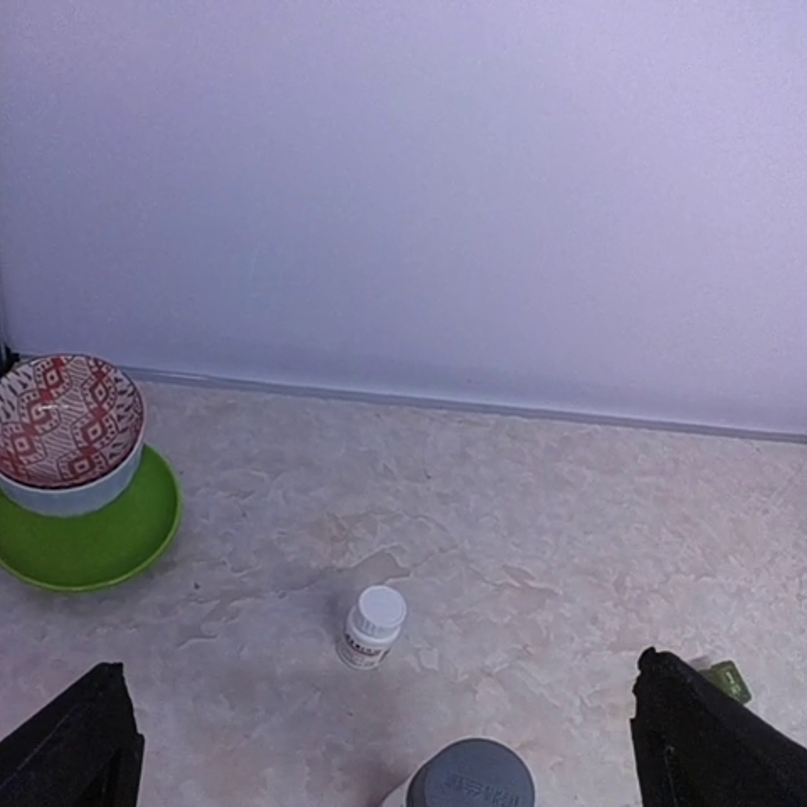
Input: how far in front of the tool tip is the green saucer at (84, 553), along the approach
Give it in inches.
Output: 9 in
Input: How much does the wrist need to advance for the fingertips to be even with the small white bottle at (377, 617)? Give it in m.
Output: 0.18 m
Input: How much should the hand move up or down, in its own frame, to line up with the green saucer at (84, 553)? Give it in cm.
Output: down 16 cm
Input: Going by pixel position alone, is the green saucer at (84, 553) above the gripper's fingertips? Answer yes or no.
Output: yes
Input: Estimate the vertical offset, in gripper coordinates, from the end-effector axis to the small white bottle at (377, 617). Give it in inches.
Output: down 7 in
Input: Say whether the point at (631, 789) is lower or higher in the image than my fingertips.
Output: lower
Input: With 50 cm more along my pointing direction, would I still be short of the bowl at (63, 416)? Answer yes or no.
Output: no
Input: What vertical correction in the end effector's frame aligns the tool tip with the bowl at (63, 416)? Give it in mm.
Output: down 95 mm
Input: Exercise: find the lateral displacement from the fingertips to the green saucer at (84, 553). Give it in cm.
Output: left 20 cm
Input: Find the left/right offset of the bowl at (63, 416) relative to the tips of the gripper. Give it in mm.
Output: left 231 mm
